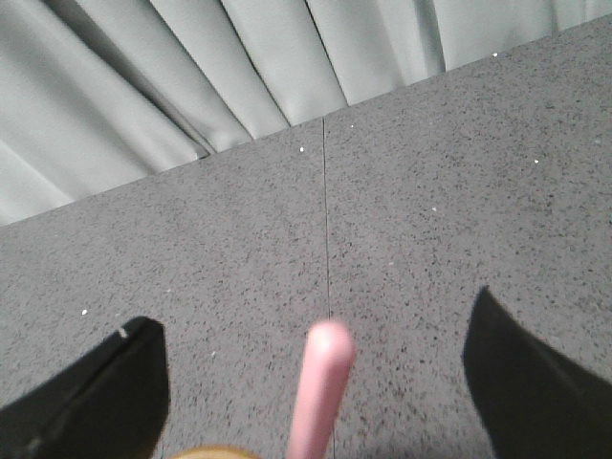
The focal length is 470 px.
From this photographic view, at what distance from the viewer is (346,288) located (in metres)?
0.355

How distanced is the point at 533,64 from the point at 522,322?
0.279 metres

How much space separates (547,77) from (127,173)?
1.568ft

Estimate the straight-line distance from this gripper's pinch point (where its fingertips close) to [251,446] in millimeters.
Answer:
217

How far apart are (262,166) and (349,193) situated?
12.5cm

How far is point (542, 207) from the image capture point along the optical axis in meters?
0.337

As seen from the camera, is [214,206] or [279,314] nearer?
[279,314]

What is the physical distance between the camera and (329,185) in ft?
1.464

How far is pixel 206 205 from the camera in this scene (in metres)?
0.503

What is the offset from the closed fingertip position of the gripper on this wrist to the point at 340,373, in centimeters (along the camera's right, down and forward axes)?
(0.4, -0.4, -3.1)

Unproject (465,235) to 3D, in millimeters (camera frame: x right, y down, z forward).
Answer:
(119, 13, 346)

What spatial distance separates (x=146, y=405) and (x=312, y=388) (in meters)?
0.040

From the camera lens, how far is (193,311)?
1.316ft

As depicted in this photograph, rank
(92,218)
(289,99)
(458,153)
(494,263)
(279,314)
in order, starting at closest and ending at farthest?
(494,263)
(279,314)
(458,153)
(289,99)
(92,218)

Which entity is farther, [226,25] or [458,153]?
[226,25]

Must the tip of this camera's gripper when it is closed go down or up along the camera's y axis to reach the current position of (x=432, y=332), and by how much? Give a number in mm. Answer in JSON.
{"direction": "down", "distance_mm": 41}

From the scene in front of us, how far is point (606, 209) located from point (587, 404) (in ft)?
0.961

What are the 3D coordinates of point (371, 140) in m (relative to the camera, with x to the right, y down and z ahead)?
(0.068, -0.078, 0.468)

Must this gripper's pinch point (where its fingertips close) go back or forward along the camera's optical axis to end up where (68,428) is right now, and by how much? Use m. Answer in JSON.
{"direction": "back", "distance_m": 0.042}

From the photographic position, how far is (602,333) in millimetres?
265

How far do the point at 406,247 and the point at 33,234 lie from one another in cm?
49.1

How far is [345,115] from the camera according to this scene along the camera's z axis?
51.5cm

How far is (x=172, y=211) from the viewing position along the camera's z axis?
0.520 meters

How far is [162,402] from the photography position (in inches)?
4.49

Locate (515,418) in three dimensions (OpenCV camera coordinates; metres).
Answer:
(0.041, 0.038, 0.092)

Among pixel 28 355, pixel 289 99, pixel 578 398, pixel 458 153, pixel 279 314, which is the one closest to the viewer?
pixel 578 398

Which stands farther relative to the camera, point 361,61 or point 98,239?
point 98,239
